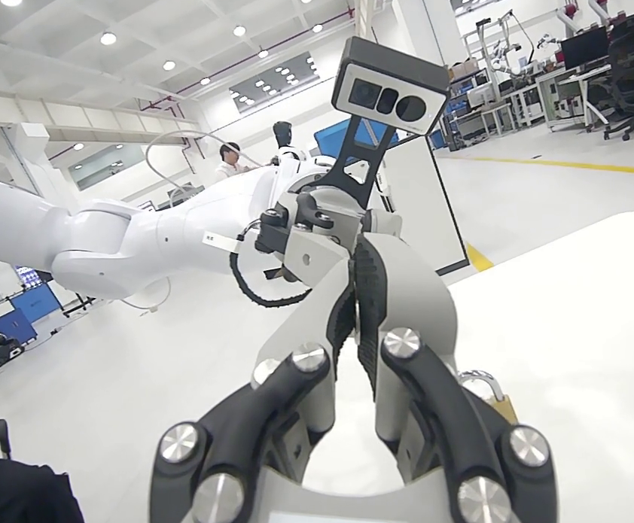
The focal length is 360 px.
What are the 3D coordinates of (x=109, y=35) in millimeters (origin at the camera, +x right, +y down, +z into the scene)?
(-2775, -3027, 4719)

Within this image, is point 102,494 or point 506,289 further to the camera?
point 102,494

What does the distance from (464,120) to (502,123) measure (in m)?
0.678

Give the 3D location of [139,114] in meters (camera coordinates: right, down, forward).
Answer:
(-3.252, -2.730, 6.642)

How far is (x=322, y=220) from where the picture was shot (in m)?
0.212

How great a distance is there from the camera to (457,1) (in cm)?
577.6

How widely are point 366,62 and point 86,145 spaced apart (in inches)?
297.03

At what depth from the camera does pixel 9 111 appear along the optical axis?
15.236ft

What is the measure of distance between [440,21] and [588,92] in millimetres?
2083

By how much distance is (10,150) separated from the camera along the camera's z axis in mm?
4814

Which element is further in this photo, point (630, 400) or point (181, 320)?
point (181, 320)

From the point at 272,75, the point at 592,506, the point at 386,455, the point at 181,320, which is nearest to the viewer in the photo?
the point at 592,506

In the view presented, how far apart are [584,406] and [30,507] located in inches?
55.03

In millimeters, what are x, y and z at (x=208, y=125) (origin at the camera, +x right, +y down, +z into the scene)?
(-1968, -2532, 6676)

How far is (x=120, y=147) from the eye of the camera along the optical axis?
20.871ft

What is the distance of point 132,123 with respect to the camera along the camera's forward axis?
6.505 meters

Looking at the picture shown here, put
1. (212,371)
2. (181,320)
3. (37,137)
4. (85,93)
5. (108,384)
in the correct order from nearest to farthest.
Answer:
(212,371) → (108,384) → (181,320) → (37,137) → (85,93)

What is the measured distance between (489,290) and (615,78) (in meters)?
4.544

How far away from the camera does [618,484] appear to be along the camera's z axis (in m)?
0.201

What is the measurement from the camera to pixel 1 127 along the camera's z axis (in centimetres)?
467.5

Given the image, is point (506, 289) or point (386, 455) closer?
point (386, 455)

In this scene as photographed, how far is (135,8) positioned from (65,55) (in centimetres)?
120.3

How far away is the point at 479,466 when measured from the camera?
0.062 m
